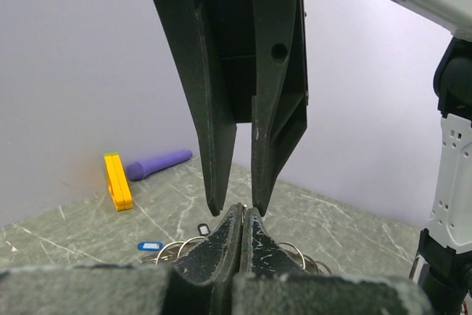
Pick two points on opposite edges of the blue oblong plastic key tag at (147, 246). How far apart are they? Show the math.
Physical size ≈ 4.6 cm
Endpoints: (138, 246), (162, 246)
Apparent size = 162 - 138 = 24 px
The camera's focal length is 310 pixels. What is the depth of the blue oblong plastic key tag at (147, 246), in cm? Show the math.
Distance = focal length * physical size / apparent size = 310 * 4.6 / 24 = 59.4 cm
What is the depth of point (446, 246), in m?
0.437
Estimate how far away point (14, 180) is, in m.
0.616
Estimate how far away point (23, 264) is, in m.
0.534
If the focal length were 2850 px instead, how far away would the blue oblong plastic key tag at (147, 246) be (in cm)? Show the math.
Distance = focal length * physical size / apparent size = 2850 * 4.6 / 24 = 546.2 cm
